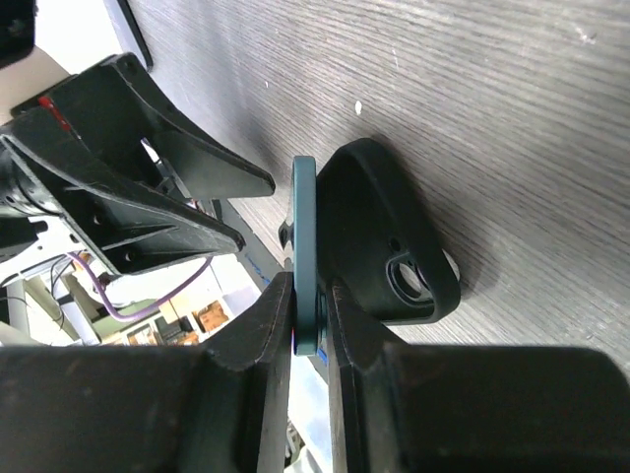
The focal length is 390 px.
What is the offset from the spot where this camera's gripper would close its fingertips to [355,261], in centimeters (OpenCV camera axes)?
(2.0, -0.7, 2.0)

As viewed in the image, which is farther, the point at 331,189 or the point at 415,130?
the point at 331,189

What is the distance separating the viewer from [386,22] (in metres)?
0.12

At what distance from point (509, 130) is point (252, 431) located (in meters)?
0.09

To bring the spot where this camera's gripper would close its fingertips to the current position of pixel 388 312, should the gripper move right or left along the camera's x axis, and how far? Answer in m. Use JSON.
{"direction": "right", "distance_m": 0.033}

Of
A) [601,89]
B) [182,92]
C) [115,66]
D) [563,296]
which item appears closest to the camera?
[601,89]

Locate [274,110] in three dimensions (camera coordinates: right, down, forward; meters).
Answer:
(-0.024, -0.069, 0.214)

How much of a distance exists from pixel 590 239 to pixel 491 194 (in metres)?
0.03

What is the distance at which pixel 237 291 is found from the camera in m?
0.63

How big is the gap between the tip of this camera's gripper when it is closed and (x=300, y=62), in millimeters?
95

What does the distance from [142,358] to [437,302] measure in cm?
11.5

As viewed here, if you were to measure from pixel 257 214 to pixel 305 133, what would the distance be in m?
0.15

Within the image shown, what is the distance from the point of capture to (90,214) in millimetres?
208

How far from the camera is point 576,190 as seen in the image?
0.09m

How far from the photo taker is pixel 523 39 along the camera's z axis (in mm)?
85

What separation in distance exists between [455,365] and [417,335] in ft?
0.53

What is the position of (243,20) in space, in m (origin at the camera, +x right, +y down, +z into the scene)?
(-0.037, -0.111, 0.197)

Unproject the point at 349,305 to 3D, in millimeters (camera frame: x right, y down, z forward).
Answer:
(9, 19, 105)

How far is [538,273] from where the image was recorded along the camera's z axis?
0.358 feet

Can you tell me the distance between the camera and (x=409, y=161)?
135mm

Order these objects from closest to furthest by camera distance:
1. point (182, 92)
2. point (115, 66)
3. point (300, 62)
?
point (300, 62)
point (115, 66)
point (182, 92)

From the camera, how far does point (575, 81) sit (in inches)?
3.14

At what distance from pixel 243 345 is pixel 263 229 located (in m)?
0.27

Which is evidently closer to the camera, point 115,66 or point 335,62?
point 335,62

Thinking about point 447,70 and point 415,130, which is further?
point 415,130

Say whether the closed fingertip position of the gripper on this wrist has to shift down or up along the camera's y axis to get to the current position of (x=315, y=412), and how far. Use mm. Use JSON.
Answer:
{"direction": "down", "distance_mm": 216}

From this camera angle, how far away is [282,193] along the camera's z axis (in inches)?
10.31
